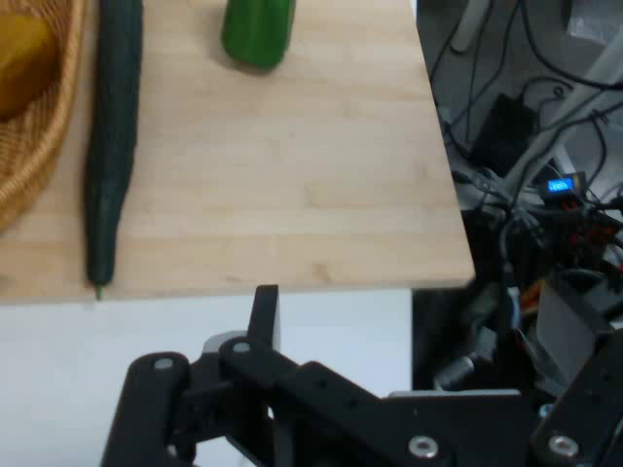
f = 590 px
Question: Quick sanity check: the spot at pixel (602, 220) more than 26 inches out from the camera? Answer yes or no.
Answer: Yes.

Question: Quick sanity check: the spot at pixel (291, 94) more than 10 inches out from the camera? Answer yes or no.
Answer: Yes.

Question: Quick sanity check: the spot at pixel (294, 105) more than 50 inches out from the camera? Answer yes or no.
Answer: No.

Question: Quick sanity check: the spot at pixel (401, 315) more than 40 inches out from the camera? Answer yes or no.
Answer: No.

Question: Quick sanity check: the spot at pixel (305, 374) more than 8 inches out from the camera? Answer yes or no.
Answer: No.

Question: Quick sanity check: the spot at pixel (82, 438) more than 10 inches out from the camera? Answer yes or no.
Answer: Yes.

